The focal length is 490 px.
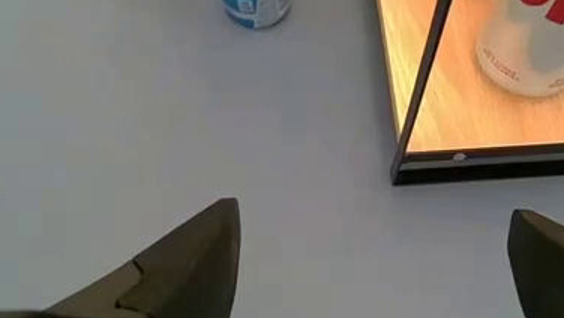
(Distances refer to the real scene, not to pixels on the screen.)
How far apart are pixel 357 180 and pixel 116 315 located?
10.24 inches

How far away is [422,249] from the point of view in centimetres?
28.5

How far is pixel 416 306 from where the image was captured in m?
0.27

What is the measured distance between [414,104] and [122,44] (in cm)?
24.4

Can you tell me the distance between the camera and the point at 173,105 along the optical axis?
0.35 meters

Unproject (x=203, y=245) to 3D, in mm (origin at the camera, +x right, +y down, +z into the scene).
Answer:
(-13, 14, 84)

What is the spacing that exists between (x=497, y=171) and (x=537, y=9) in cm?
11.8

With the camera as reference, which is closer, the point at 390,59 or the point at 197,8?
the point at 390,59

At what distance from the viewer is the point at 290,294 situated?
280 mm

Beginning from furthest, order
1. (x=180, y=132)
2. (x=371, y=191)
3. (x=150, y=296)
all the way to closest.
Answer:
(x=180, y=132) > (x=371, y=191) > (x=150, y=296)

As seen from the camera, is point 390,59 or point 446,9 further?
point 390,59

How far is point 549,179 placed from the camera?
0.31 meters

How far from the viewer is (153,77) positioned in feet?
1.20

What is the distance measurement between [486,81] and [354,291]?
5.86 inches

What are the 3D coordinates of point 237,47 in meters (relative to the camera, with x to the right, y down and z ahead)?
(-0.032, -0.085, 0.371)

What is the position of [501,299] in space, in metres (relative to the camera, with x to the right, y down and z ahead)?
(0.126, 0.081, 0.267)

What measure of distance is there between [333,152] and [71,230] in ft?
0.56

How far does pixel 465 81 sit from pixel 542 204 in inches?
3.78

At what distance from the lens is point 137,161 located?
334 mm

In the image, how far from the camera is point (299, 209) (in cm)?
30.6

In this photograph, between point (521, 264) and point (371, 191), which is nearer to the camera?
point (521, 264)

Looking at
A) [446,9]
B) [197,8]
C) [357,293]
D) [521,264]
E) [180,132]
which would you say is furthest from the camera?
[197,8]

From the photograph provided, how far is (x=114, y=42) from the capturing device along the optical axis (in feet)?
1.25
